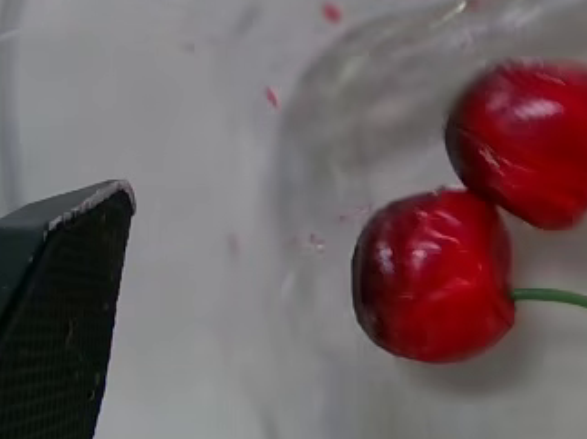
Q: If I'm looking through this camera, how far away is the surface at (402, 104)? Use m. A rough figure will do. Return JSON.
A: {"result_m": 0.15}
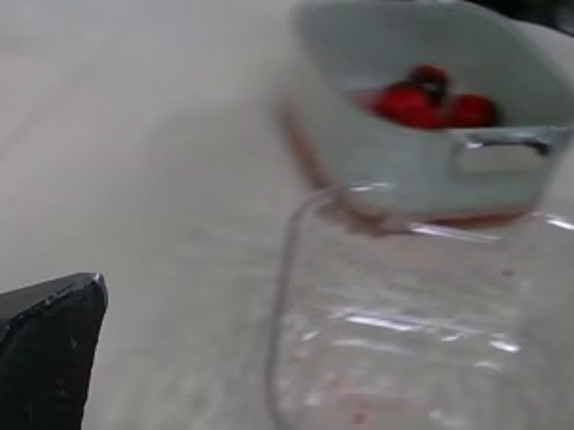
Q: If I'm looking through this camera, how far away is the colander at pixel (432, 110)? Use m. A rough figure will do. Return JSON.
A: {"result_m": 0.48}
